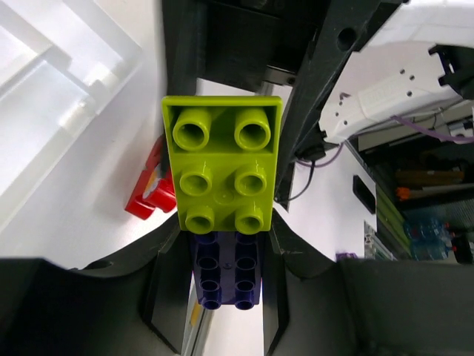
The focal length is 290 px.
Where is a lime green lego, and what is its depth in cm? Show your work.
Position in the image: (221, 137)
Opposite edges: (171, 165), (275, 165)
Size in the image = 275 − 171 = 104 px
Real size ≈ 3.1 cm
Distance = focal length × real size / size in the image = 290 × 3.1 / 104 = 8.6 cm
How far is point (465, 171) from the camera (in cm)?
380.9
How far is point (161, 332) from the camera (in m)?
0.08
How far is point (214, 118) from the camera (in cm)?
8.1
